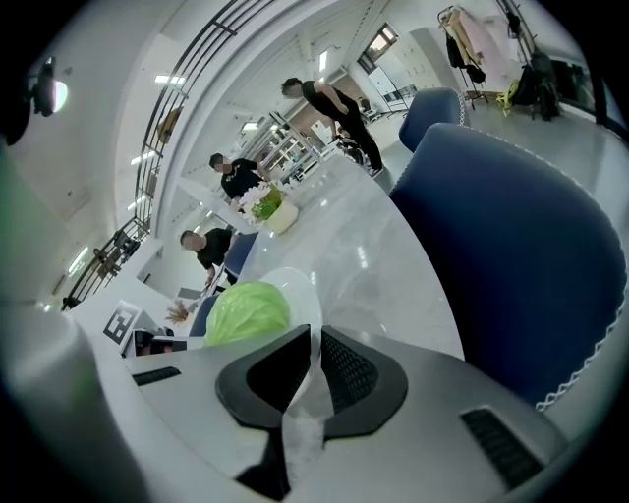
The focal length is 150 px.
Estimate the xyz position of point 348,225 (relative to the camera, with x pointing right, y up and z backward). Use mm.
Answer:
(64, 58, -285)

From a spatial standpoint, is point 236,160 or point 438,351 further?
point 236,160

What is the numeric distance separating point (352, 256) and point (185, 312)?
1.435 metres

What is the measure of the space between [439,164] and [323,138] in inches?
212.28

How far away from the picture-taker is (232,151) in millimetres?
2087

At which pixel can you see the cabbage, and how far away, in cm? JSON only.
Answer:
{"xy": [246, 308], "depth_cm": 11.2}

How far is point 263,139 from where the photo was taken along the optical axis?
211.1 cm

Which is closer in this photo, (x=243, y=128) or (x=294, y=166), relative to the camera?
(x=294, y=166)

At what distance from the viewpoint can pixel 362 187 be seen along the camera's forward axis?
1.092ft

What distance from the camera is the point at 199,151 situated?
2.128 meters

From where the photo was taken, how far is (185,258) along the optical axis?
380.9 cm

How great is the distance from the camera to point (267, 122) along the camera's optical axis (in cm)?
178.0

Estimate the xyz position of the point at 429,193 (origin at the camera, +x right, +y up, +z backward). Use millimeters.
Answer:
(179, 97, -189)

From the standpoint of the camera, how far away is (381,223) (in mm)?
226

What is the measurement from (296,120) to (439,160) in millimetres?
5268

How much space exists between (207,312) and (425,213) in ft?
2.791

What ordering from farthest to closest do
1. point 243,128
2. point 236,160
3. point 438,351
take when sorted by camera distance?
point 243,128
point 236,160
point 438,351

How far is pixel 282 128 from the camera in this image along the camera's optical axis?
1.791m

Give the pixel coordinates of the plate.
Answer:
(298, 288)
